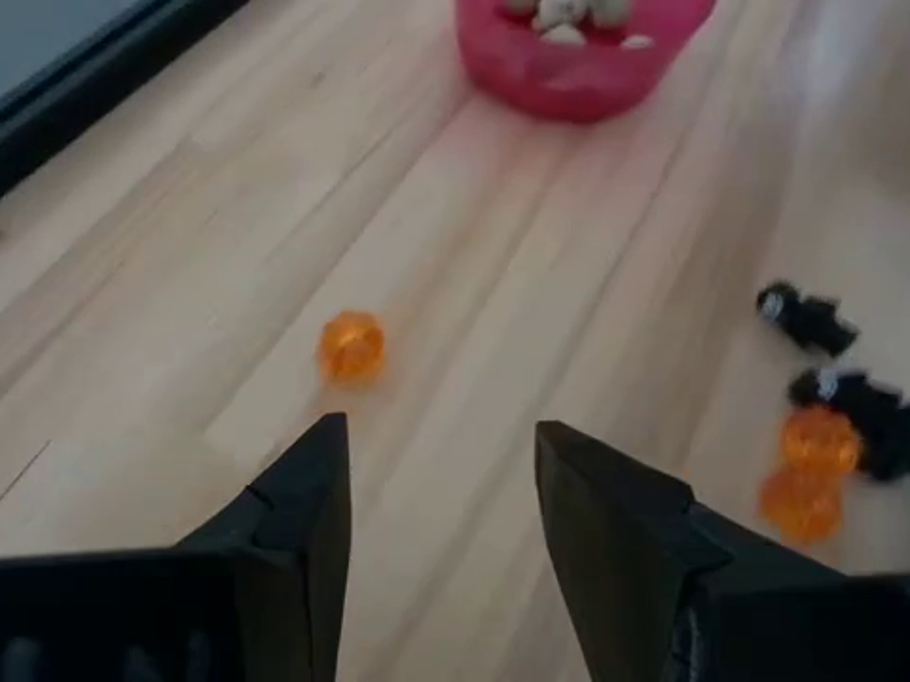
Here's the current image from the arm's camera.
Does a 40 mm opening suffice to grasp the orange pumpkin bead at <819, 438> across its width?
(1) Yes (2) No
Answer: (1)
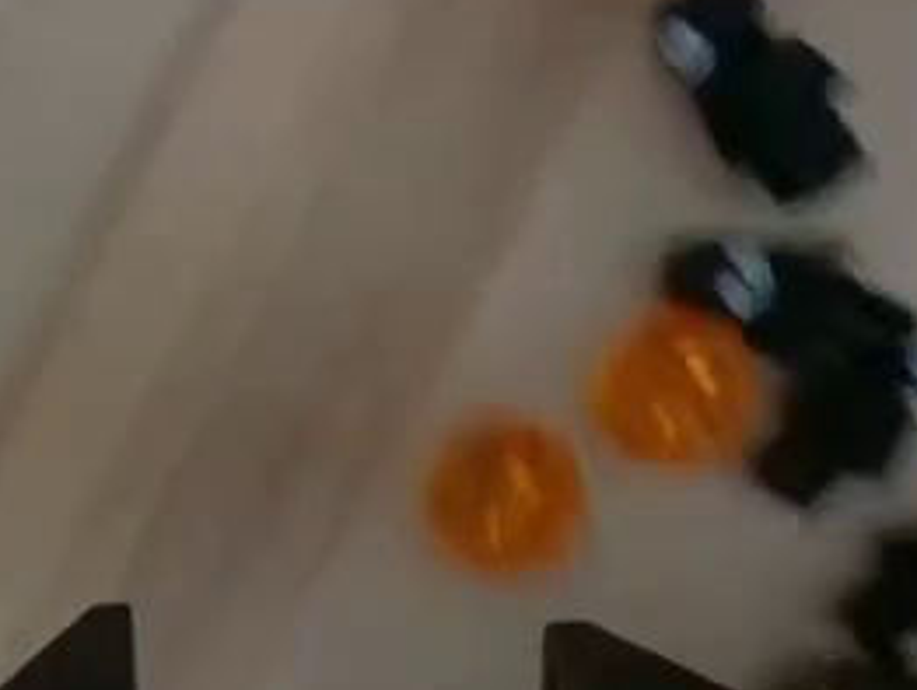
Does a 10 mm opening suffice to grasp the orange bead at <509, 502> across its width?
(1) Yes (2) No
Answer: (2)
